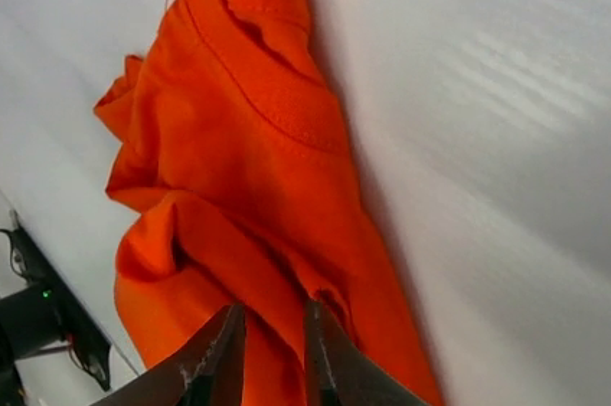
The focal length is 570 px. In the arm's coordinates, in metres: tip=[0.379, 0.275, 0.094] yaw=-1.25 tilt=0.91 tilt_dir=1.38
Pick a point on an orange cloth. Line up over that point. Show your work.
Orange cloth: at (235, 167)
Spot straight below the gripper: (424, 237)
Gap right in the picture ≈ -0.070 m
Gap up in the picture ≈ 0.012 m
Picture right, in the arm's axes = (cos(yaw), sin(yaw)) = (cos(-1.25), sin(-1.25)) = (0.315, -0.949)
Picture up, in the arm's axes = (-sin(yaw), cos(yaw)) = (0.949, 0.315)
Move = gap right × picture right + gap up × picture up = -0.070 × (0.315, -0.949) + 0.012 × (0.949, 0.315) = (-0.011, 0.070) m
Target = tip + move = (0.379, 0.275) + (-0.011, 0.070) = (0.368, 0.345) m
Length of the move = √((-0.011)² + 0.070²) = 0.071 m
Lined up before the move (within 0.02 m)? 0.071 ≥ 0.02, so no
